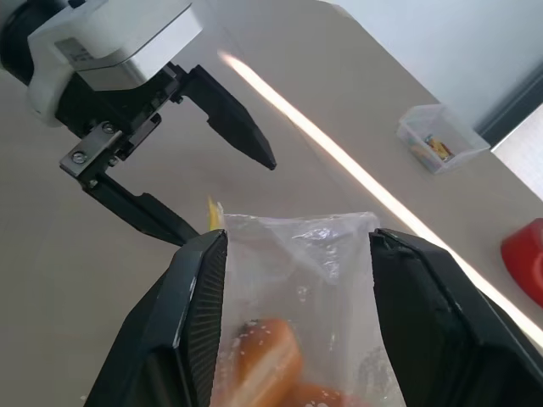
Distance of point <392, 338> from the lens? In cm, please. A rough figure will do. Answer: It's about 8 cm away.
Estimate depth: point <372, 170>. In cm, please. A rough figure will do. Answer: Depth: 43 cm.
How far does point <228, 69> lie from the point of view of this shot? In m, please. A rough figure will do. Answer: Maybe 0.45 m.
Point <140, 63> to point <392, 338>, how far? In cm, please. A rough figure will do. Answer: I'd say 12 cm.
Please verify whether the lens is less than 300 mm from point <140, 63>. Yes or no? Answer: Yes
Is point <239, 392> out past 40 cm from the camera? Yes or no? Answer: No
